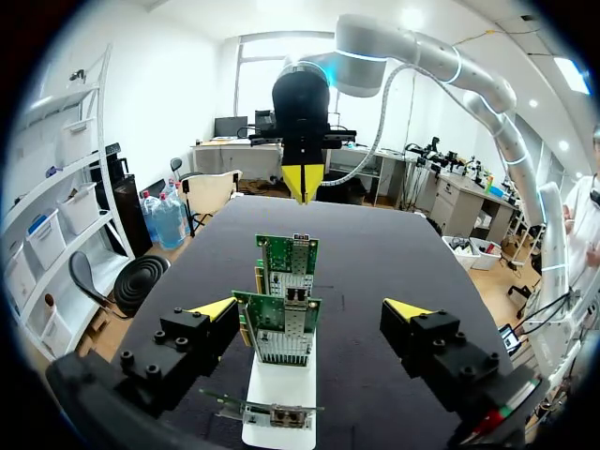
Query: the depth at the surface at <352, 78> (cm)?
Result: 26.1 cm
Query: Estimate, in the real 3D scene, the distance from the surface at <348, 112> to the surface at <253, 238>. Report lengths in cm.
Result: 271.5 cm
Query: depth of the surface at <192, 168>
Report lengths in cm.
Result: 243.1 cm
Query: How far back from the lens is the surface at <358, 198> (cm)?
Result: 229.5 cm
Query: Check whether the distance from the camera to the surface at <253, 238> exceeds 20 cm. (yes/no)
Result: yes
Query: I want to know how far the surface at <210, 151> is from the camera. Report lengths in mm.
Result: 2627 mm
